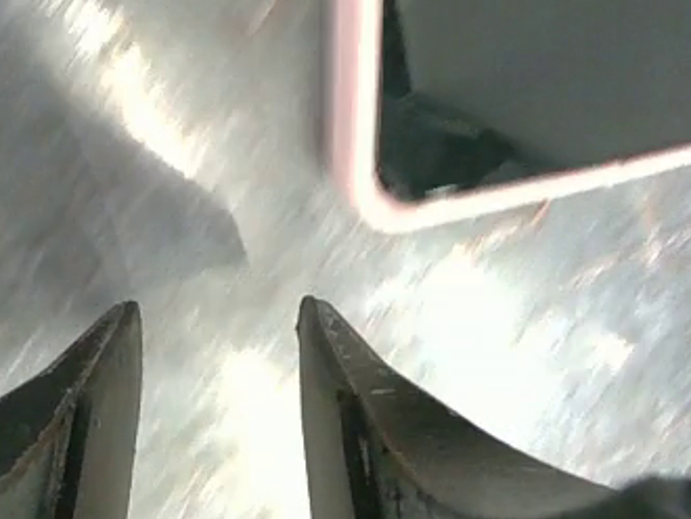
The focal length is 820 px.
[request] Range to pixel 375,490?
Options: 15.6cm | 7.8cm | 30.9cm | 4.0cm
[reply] 7.8cm
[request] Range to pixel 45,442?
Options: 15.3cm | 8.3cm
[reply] 8.3cm
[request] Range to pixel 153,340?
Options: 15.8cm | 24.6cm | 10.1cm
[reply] 15.8cm
